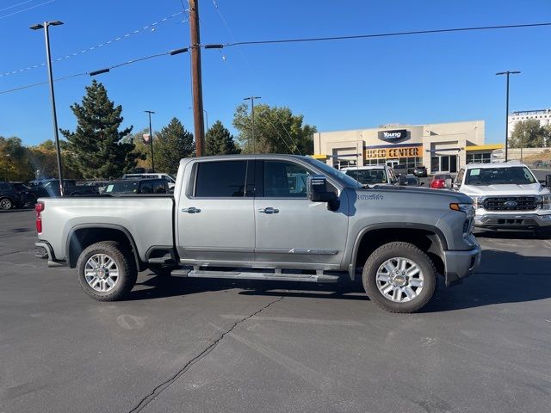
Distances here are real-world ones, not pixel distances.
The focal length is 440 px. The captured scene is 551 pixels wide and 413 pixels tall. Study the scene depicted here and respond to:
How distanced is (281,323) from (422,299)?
173cm

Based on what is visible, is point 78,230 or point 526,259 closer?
point 78,230

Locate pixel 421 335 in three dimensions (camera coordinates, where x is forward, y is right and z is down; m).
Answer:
(4.73, 1.57, 1.39)

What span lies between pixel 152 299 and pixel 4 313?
75.4 inches

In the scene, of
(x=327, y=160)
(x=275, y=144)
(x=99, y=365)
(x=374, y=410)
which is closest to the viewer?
(x=374, y=410)

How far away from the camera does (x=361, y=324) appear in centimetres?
509

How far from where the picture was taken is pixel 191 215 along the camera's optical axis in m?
5.87

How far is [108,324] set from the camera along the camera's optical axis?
5312mm

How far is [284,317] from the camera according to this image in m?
5.43

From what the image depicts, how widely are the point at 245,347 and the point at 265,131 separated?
7027 centimetres

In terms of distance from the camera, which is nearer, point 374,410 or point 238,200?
point 374,410

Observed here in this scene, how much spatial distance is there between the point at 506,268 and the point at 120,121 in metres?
45.7

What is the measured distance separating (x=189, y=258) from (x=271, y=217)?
133cm

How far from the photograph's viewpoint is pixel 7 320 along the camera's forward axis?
5.60 metres

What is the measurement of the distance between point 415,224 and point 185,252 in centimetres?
302

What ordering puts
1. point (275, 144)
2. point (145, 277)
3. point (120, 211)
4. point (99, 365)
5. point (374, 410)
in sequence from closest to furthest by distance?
point (374, 410) < point (99, 365) < point (120, 211) < point (145, 277) < point (275, 144)

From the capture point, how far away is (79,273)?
6.21 meters

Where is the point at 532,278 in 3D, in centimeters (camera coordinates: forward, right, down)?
(699, 409, 114)

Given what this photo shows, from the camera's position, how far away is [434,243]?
549cm

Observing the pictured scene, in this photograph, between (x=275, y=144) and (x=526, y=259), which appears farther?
(x=275, y=144)

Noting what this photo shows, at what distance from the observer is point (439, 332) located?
480cm

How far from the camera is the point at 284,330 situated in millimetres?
4969

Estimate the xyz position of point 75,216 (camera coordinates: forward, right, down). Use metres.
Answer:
(6.20, -2.83, 0.14)
